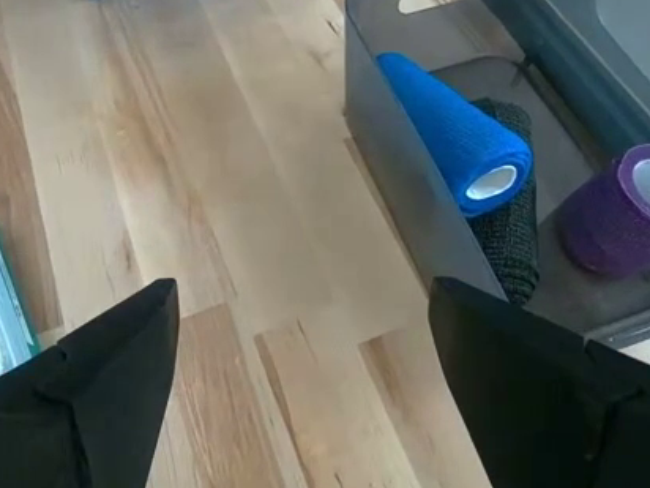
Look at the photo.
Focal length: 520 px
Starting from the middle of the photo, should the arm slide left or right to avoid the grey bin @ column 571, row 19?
left
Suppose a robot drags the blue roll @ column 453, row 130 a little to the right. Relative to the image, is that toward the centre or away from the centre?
away from the centre
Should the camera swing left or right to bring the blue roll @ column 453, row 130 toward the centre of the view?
right
